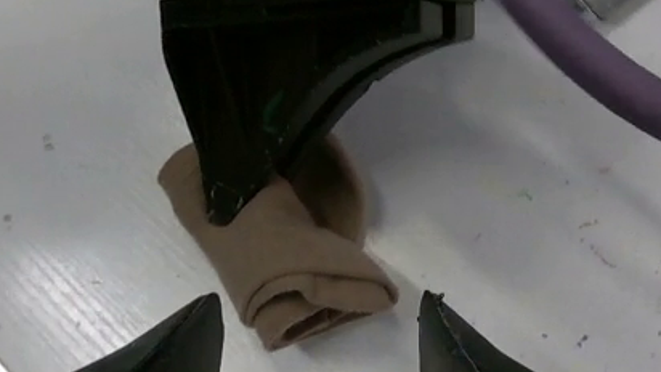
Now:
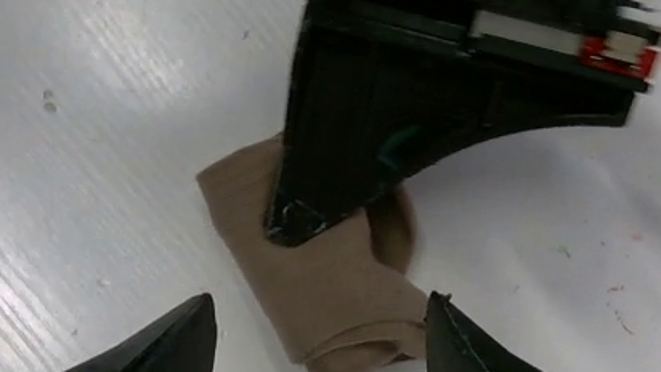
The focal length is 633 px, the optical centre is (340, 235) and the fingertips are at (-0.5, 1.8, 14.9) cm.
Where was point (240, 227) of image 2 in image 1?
[192, 216]
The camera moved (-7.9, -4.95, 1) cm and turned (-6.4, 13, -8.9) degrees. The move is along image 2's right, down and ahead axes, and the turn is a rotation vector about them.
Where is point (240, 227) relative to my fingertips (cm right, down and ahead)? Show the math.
Match in image 1: (192, 216)
Lens distortion: small
Corrected for the turn = (192, 216) rotated by (6.4, -13, 8.9) degrees = (38, 103)
Shift in x = 38 − 240 = -202 px
Pixels from centre = 38 − 340 = -302 px
Depth = (focal length × move right − pixels from centre × move ahead) / shift = (633 × (-7.9) − (-302) × 1) / (-202) = (-5000.7 − (-302)) / (-202) = -4698.7 / (-202) = 23.3 cm
Right of the camera = (x − centre x) × depth / focal length = (240 − 340) × 23.3 / 633 = -3.7 cm
Down from the camera = (y − centre y) × depth / focal length = (227 − 235) × 23.3 / 633 = -0.3 cm
Offset = (right, down, depth) − fingertips = (-3.7, -0.3, 23.3) − (-0.5, 1.8, 14.9) = (-3.2, -2.1, 8.4) cm
Between the fingers? no
